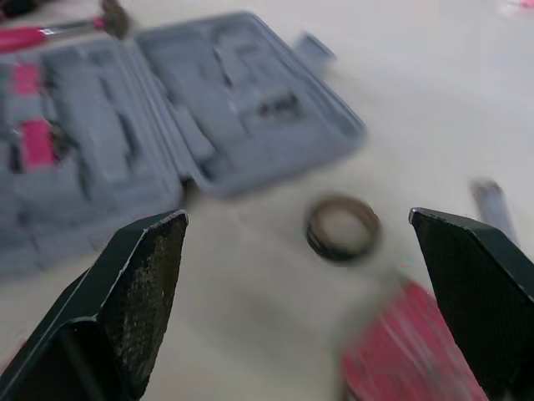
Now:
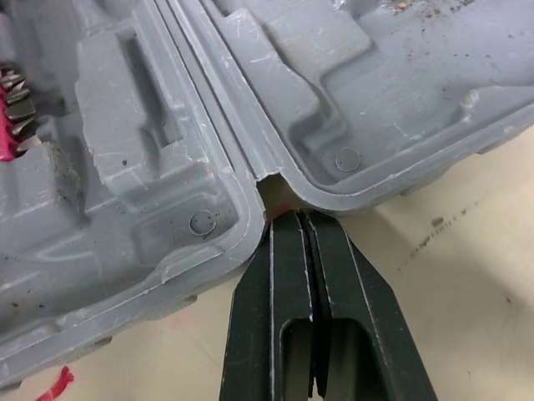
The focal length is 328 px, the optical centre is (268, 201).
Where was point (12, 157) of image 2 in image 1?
moved
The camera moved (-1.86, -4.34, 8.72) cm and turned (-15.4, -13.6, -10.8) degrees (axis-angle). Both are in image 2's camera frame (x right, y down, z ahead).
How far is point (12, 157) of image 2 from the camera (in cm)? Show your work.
Same point in image 1: it moved, so can't triangulate
Depth by eye ~ 10.3 cm
